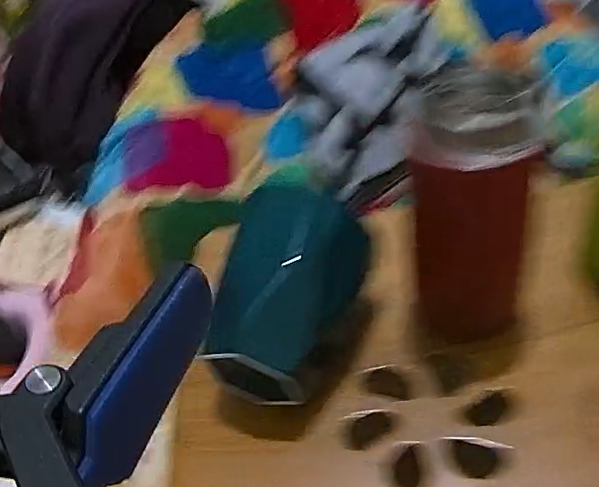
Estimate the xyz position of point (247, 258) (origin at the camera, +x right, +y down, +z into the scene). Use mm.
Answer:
(-23, 7, 236)

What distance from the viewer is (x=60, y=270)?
65.3 centimetres

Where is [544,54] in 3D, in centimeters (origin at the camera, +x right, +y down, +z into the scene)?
(39.4, -30.0, 75.8)

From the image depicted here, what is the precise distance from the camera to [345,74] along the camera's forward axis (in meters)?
0.676

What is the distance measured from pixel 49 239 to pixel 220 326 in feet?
1.835

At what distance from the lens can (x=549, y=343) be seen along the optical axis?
247 millimetres

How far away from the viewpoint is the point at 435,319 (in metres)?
0.258

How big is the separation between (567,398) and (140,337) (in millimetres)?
201

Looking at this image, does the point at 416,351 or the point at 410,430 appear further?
the point at 416,351

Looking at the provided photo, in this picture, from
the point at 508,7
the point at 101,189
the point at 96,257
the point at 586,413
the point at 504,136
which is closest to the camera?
the point at 504,136

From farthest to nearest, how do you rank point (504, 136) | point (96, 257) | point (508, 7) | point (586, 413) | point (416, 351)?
1. point (508, 7)
2. point (96, 257)
3. point (416, 351)
4. point (586, 413)
5. point (504, 136)

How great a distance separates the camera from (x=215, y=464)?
0.228m

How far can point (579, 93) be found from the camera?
695 mm

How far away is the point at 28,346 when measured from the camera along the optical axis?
56.2 cm

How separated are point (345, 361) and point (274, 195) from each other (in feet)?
0.291

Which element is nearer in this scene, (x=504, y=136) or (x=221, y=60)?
(x=504, y=136)

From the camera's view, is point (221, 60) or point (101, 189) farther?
point (221, 60)

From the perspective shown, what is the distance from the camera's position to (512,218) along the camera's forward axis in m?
0.210

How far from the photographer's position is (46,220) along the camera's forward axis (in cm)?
71.1

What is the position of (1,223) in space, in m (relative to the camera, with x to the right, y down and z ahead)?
(-0.416, 0.000, 0.660)

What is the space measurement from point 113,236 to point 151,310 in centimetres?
47.5

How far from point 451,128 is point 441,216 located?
3.8 cm
